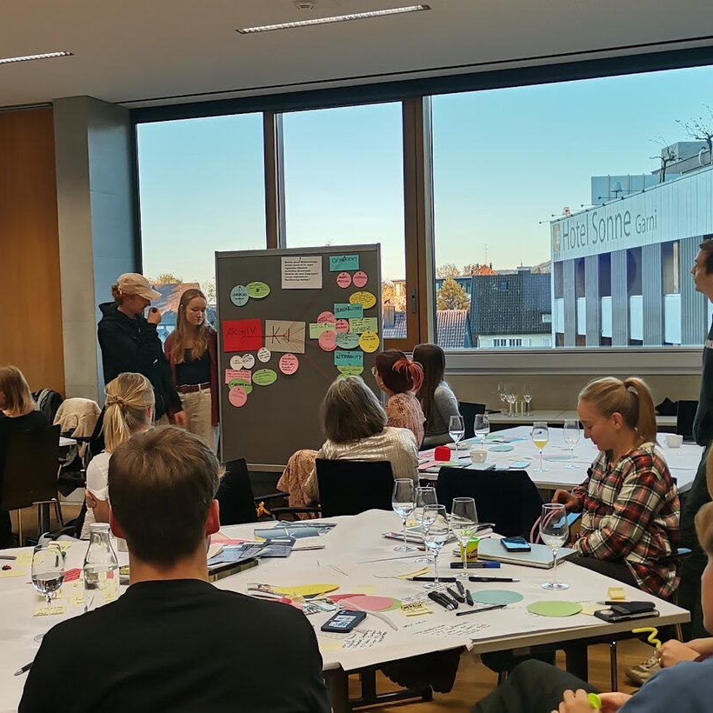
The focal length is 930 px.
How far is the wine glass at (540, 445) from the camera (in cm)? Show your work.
Endpoints: (539, 421), (539, 470)
Actual size ~ 24.8 cm
Apparent size = 470 - 421 = 49 px
Depth = focal length * actual size / apparent size = 930 * 24.8 / 49 = 470.7 cm
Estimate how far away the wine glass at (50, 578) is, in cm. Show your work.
Endpoints: (51, 541), (48, 608)
Actual size ~ 17.8 cm
Apparent size = sqrt((51 - 48)**2 + (608 - 541)**2) = 67 px
Depth = focal length * actual size / apparent size = 930 * 17.8 / 67 = 247.1 cm
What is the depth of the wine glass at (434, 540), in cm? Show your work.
Endpoints: (435, 504), (435, 588)
Actual size ~ 24.9 cm
Apparent size = 588 - 504 = 84 px
Depth = focal length * actual size / apparent size = 930 * 24.9 / 84 = 275.7 cm
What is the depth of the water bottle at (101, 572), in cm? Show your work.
Endpoints: (98, 523), (102, 605)
Actual size ~ 21.8 cm
Apparent size = sqrt((102 - 98)**2 + (605 - 523)**2) = 82 px
Depth = focal length * actual size / apparent size = 930 * 21.8 / 82 = 247.2 cm
